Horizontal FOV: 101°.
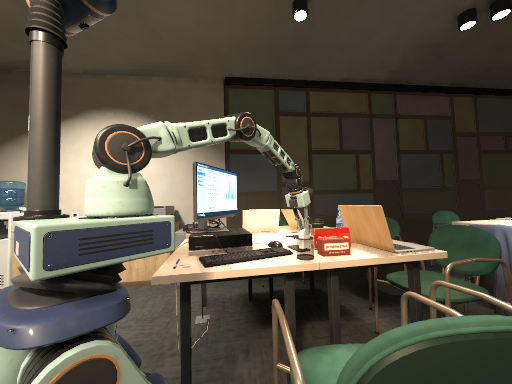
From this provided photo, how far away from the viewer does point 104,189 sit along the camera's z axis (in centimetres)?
41.7

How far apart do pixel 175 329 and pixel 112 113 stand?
3.101 m

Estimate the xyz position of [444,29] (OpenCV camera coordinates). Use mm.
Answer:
(2241, -1932, 2520)

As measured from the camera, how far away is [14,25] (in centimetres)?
229.9

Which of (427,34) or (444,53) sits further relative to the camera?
(444,53)

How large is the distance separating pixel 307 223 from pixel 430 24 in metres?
3.097

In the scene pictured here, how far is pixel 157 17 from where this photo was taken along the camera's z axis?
2251 mm

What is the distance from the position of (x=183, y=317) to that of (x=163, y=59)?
3237 mm

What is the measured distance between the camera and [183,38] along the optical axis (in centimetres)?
254.5

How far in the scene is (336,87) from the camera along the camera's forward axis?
3.541m

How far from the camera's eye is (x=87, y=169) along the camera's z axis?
3.092 m

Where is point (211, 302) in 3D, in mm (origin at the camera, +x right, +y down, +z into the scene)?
(-456, 1131, 2170)

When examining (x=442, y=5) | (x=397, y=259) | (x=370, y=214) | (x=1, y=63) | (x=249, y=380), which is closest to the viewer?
(x=397, y=259)

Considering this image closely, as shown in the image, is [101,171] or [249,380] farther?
[249,380]

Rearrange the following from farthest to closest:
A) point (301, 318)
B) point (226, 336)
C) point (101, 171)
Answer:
point (301, 318) > point (226, 336) > point (101, 171)

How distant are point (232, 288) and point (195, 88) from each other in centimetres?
297.8

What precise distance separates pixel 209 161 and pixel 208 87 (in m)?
1.188

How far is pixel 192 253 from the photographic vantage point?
1.082 metres

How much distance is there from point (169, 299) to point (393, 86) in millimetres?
4661

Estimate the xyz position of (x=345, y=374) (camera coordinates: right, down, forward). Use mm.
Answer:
(145, 297, 344)

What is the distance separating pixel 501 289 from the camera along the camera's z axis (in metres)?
1.380

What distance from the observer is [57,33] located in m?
0.492

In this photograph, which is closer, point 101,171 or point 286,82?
point 101,171
